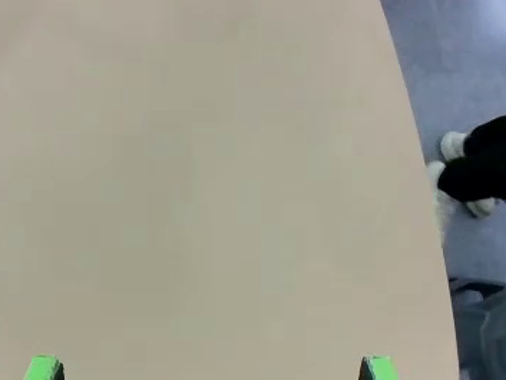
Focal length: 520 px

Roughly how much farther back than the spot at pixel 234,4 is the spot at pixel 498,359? 52.7 cm, approximately.
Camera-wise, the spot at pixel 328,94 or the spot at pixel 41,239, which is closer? It's the spot at pixel 41,239.
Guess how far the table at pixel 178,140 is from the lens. It's about 62.7 cm away.
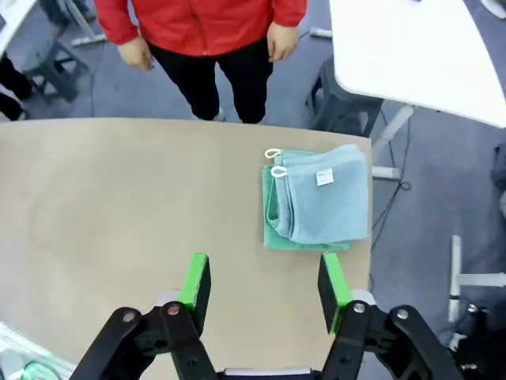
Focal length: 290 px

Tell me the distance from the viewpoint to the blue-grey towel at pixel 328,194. That's 53.2 cm.
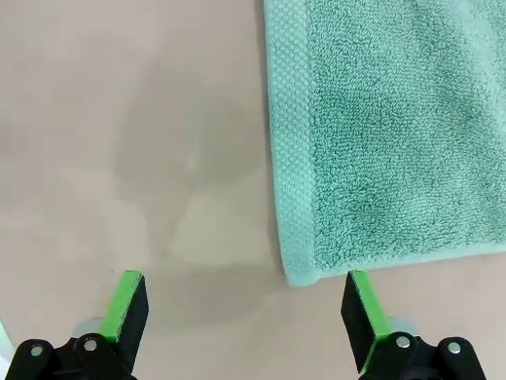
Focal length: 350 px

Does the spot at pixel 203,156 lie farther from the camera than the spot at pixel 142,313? Yes.
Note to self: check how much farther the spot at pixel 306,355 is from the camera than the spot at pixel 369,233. 2.8 cm, approximately.
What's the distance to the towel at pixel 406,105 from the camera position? Close to 14.6 cm.
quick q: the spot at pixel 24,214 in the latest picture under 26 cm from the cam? Yes.
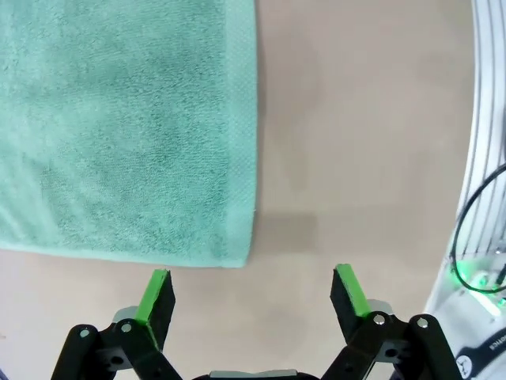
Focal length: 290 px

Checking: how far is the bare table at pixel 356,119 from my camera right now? Somewhere near 15.7 cm.
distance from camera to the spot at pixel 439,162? Maybe 16.4 cm.
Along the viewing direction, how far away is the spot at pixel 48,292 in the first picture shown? Estimated at 55.5 cm.
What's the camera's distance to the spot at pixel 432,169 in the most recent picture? Roughly 16.6 cm from the viewpoint.
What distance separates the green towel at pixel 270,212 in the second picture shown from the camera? Somewhere near 55.1 cm.
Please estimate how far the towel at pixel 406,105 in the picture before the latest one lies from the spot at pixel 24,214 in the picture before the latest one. Straight line: 18.6 cm.
